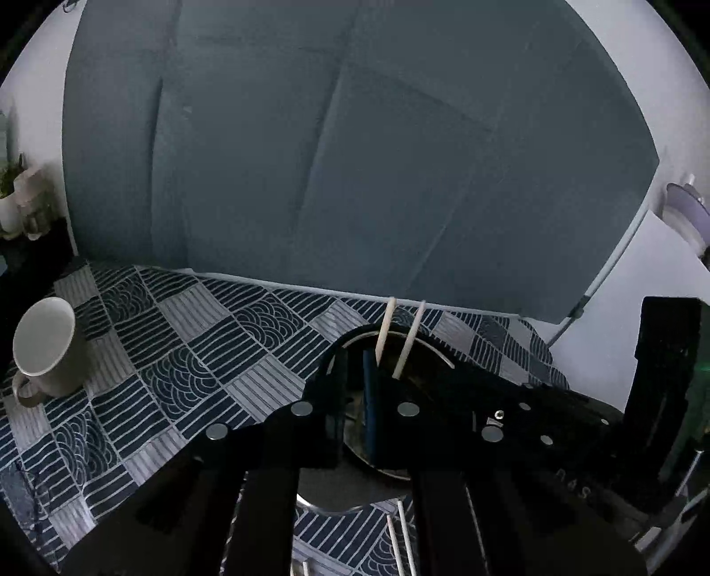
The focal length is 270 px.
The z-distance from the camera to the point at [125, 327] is 25.0 cm.
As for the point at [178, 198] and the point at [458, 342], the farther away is the point at [458, 342].
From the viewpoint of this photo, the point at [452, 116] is 26.1 cm away.
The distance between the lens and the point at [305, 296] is 40.7 cm.
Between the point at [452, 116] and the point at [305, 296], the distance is 32.3 cm.
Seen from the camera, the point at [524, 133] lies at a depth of 27.8 cm.
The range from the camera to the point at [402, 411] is 7.8 cm.
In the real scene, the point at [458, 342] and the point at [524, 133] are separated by 36.0 cm, point to point.
